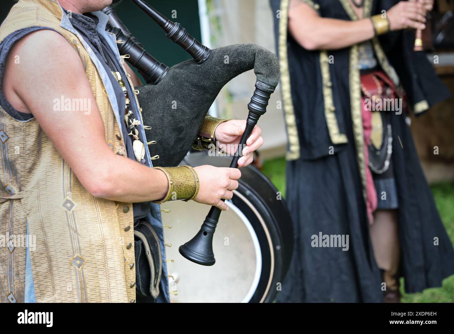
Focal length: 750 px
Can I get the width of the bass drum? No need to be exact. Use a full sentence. The bass drum measures 0.4 meters across.
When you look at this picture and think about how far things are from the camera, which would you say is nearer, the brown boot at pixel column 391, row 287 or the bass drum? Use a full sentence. Looking at the brown boot at pixel column 391, row 287 and the bass drum, what sits nearer the lens is the bass drum.
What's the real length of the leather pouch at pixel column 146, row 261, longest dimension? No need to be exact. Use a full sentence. The span of the leather pouch at pixel column 146, row 261 along its longest direction is 0.2 meters.
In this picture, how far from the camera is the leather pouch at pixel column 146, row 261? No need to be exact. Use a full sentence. The picture puts the leather pouch at pixel column 146, row 261 at a depth of 1.8 meters.
